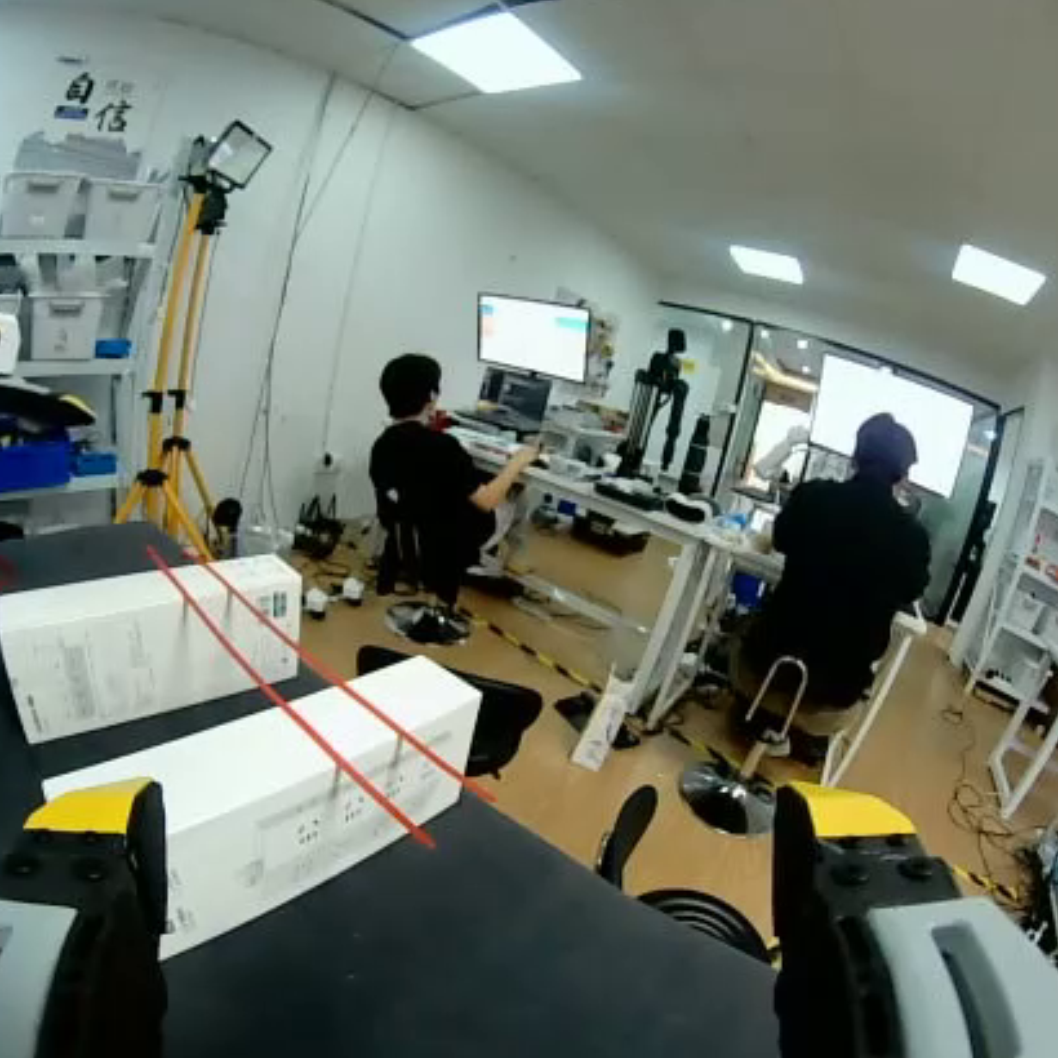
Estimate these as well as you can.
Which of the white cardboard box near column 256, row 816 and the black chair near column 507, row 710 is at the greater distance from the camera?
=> black chair
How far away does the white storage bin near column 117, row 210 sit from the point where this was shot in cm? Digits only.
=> 127.4
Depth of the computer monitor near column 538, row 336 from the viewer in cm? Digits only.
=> 237.2
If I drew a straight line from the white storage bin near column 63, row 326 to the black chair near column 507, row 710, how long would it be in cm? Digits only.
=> 174.1
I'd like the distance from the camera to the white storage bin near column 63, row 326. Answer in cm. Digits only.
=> 126.9
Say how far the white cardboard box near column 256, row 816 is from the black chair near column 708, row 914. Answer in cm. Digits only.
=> 80.2
